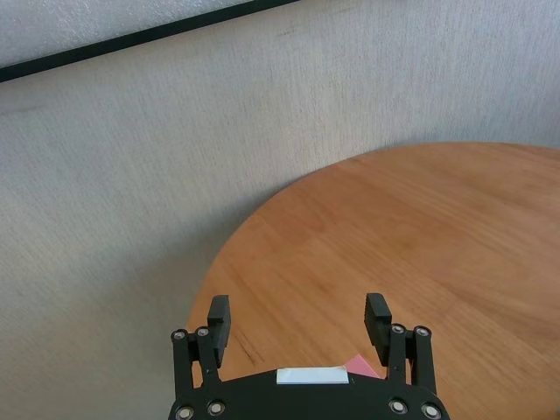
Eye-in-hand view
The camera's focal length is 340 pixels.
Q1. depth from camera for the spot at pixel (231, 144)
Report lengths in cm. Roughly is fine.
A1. 47 cm

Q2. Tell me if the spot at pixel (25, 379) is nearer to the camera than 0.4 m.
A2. nope

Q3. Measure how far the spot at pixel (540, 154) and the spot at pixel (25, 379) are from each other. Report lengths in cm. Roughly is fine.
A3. 88 cm

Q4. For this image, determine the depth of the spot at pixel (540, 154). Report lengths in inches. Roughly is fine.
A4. 18 in

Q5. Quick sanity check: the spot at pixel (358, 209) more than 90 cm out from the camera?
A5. nope

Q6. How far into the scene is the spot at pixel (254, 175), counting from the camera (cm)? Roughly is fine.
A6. 51 cm

